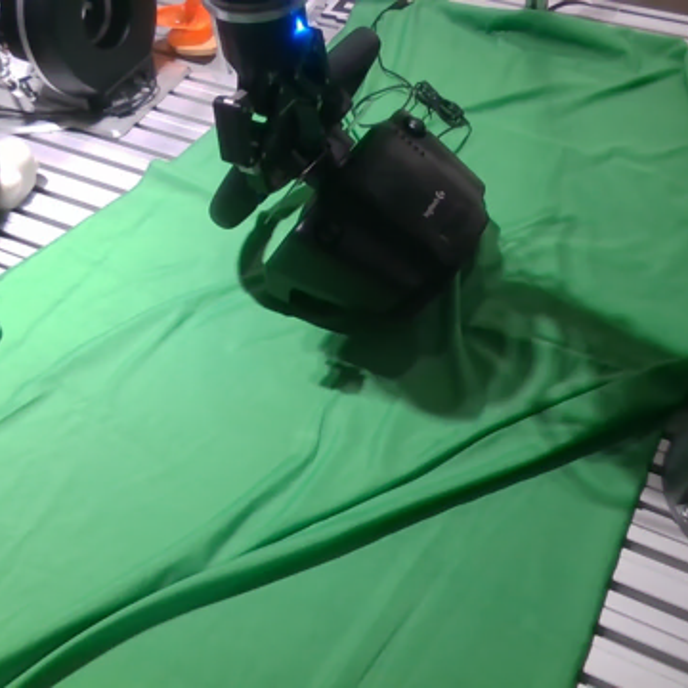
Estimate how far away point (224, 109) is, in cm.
72.8
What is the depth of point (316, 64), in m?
0.82
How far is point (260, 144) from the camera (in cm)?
76.6
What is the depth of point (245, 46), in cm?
71.2
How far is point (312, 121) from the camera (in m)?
0.85
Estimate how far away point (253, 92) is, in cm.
73.9
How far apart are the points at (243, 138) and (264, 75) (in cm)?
5.6
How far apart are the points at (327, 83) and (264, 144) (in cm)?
10.9
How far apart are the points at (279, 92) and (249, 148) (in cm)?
5.5
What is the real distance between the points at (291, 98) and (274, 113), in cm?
3.7
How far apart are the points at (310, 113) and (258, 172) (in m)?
0.10
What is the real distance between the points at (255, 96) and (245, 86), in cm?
1.3
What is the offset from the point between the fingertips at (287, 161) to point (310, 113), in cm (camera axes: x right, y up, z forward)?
2.1, 4.6, 0.3
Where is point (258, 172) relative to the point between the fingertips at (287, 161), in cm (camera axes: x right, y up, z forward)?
-1.9, -2.1, -5.0
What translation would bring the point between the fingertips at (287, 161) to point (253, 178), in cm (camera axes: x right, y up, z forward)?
-2.5, -2.5, -4.7
